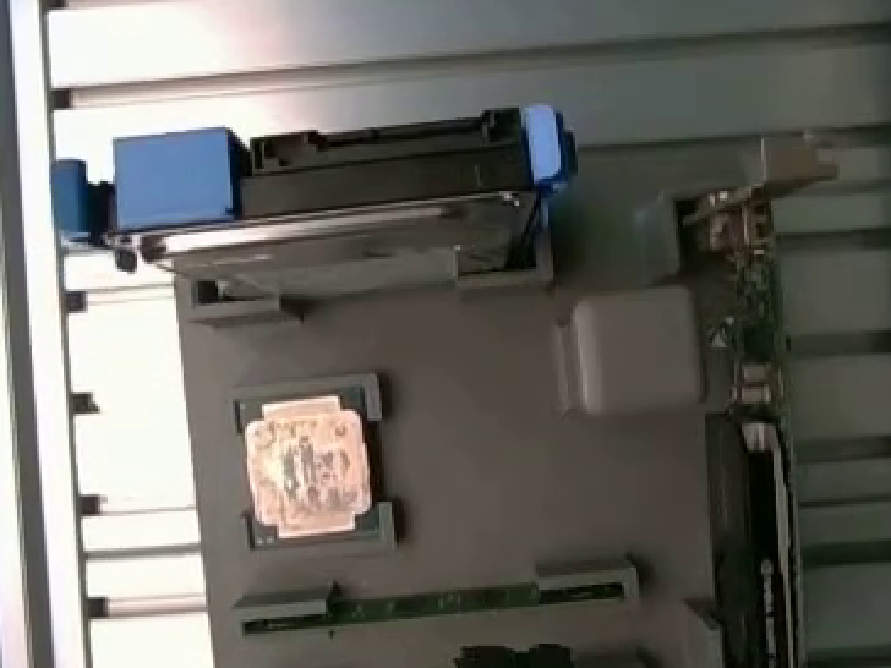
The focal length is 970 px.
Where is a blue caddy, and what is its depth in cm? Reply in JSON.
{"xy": [165, 167], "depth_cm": 21.4}
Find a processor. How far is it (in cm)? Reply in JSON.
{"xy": [309, 466], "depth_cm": 35.0}
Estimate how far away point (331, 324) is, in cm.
36.4
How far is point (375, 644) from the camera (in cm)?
36.2
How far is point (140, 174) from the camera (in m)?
0.214
